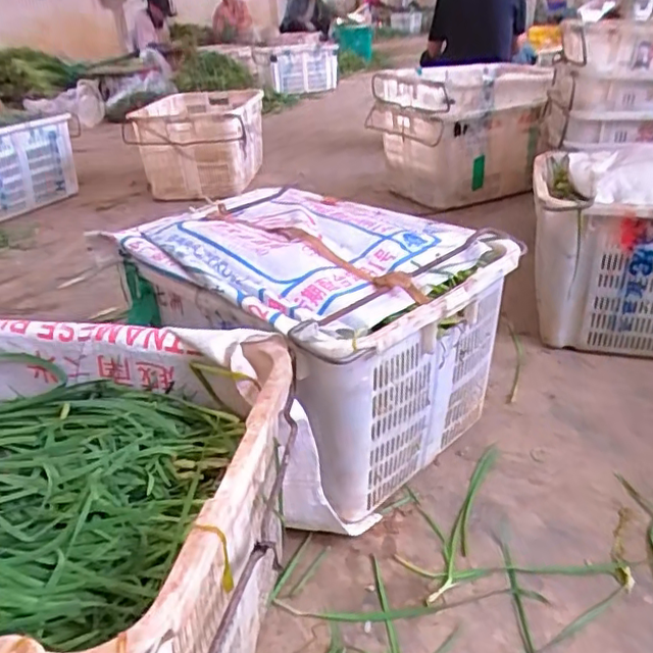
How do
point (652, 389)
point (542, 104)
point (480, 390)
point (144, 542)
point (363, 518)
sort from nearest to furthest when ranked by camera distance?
point (144, 542), point (363, 518), point (480, 390), point (652, 389), point (542, 104)

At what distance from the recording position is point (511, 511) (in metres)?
1.007

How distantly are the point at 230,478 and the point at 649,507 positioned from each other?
768 millimetres

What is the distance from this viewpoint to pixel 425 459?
1.072 metres

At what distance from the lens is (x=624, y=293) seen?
4.498ft

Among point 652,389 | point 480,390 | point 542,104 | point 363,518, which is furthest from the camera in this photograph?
point 542,104

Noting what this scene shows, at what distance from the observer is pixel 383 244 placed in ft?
3.604

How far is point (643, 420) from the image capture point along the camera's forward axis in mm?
1224

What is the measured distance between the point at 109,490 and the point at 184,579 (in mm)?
258

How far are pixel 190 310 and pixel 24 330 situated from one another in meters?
0.294

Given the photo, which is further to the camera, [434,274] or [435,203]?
[435,203]

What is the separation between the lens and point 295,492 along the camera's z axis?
0.878 m

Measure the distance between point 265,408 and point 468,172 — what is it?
2289mm

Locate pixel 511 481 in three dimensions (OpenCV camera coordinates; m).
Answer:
(0.325, 0.272, 1.075)

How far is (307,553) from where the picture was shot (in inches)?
36.92

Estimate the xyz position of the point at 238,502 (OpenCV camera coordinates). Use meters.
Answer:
(-0.082, 0.163, 0.567)

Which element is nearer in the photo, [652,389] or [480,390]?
[480,390]

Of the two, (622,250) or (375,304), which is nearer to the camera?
(375,304)

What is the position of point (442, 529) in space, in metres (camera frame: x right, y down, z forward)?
(0.187, 0.327, 0.988)

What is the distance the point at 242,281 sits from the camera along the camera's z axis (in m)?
0.956

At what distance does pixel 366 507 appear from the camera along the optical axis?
0.983m

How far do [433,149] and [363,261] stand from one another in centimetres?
176.9

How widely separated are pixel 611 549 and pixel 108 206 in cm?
233.7
